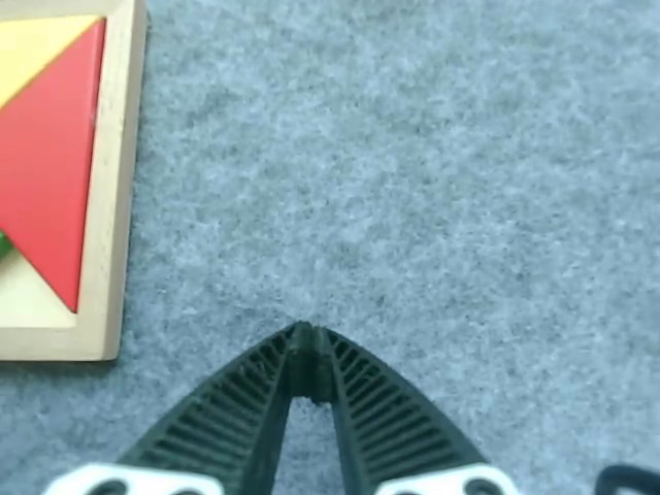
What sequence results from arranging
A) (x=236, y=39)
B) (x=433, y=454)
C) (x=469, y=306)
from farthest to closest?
(x=236, y=39), (x=469, y=306), (x=433, y=454)

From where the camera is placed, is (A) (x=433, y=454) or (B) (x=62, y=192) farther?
(B) (x=62, y=192)

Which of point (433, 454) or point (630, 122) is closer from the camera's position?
point (433, 454)

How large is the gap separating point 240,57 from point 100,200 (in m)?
0.066

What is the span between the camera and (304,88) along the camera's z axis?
0.155 meters

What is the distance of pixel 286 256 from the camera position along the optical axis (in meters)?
0.145

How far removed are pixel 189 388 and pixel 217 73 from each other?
10.3 cm

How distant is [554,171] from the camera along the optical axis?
0.470 feet

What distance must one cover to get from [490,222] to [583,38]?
6.8cm

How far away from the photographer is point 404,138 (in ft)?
0.489

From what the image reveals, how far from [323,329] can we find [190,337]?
4.6cm

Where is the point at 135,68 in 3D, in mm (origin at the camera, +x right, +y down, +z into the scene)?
(-68, -59, 155)

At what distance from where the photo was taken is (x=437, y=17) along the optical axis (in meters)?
0.155

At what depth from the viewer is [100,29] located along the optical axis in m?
0.154

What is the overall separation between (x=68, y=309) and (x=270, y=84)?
0.310 feet

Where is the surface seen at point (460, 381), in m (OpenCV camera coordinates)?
(0.034, 0.039, 0.135)

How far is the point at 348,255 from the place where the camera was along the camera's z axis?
14.4cm

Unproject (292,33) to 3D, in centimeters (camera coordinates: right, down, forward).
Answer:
(-1.7, -7.3, 15.9)

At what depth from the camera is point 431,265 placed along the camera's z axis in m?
0.142

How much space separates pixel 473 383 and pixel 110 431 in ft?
0.356

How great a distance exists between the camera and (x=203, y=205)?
0.150 meters

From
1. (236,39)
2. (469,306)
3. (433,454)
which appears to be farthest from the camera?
(236,39)

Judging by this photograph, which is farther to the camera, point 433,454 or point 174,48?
point 174,48
